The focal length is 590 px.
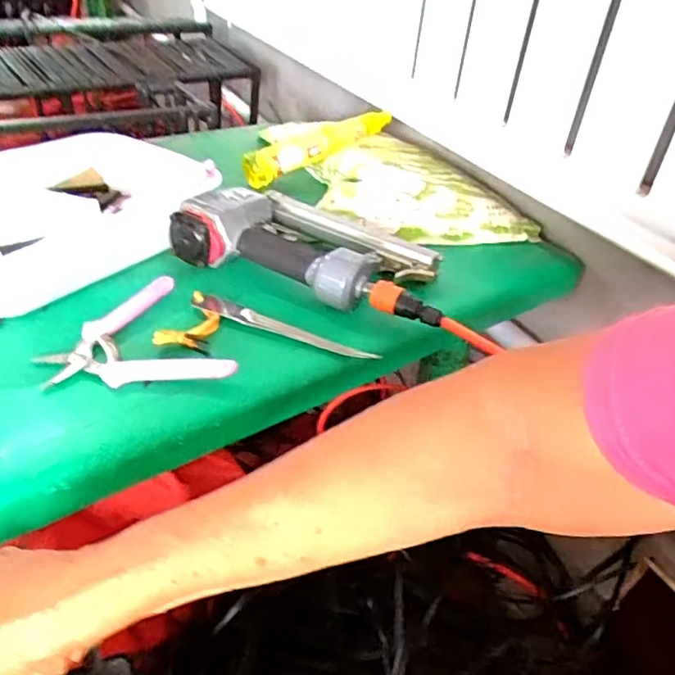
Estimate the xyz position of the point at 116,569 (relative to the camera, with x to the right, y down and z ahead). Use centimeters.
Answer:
(-9.6, 10.1, 25.9)

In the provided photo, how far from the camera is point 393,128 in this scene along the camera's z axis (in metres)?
0.83

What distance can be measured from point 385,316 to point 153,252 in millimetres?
246

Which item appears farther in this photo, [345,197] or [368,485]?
[345,197]

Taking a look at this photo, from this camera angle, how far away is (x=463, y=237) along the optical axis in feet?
2.24

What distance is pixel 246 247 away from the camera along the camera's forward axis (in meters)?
0.57

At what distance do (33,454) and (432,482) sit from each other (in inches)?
10.84

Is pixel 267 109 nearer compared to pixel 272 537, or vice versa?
pixel 272 537

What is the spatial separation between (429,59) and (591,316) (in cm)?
42.3

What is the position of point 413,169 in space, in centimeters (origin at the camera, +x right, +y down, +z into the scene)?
(9.6, -21.1, 74.9)

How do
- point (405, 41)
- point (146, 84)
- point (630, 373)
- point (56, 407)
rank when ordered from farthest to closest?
point (146, 84) > point (405, 41) > point (56, 407) > point (630, 373)

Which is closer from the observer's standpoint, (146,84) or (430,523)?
(430,523)

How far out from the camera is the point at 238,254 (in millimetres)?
575

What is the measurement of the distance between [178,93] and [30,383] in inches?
30.44

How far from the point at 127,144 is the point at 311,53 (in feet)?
1.39

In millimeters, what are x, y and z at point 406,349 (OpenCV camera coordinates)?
(62, 11, 531)

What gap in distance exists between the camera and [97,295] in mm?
542

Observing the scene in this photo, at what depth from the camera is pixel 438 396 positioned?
0.29m

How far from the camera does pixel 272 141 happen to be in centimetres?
87.9

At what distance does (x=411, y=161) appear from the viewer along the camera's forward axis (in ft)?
2.53

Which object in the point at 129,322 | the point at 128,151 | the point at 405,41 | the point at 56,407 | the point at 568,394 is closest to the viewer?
the point at 568,394

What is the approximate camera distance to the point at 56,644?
9.96 inches

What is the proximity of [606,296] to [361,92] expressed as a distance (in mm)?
567
